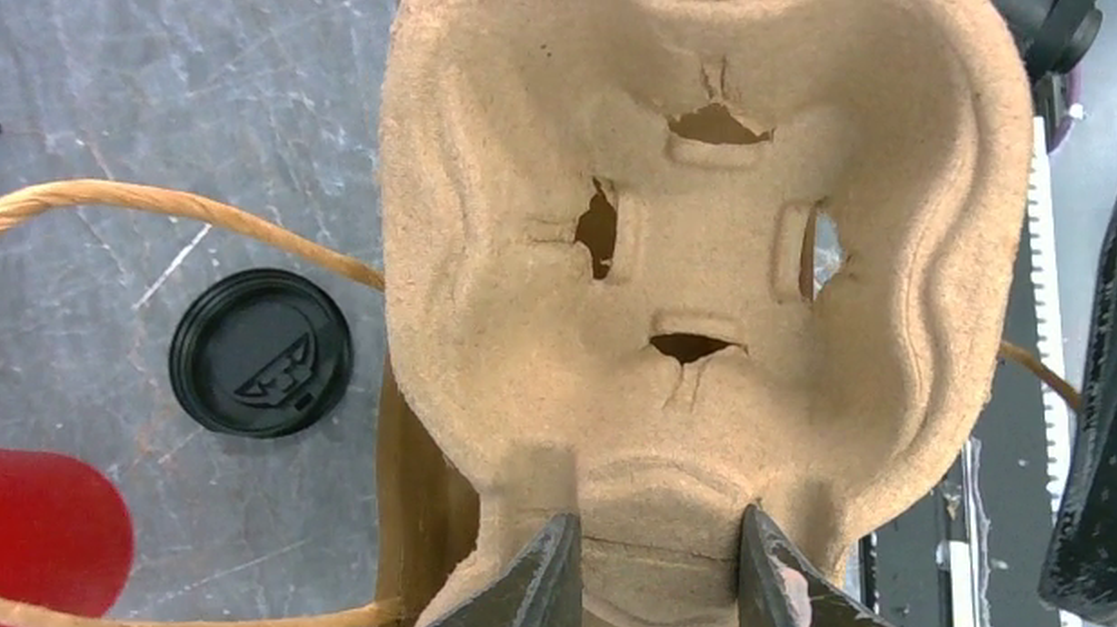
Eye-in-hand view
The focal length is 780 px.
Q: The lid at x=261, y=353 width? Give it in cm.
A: 9.4 cm
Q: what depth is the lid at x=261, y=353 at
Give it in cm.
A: 42.3 cm
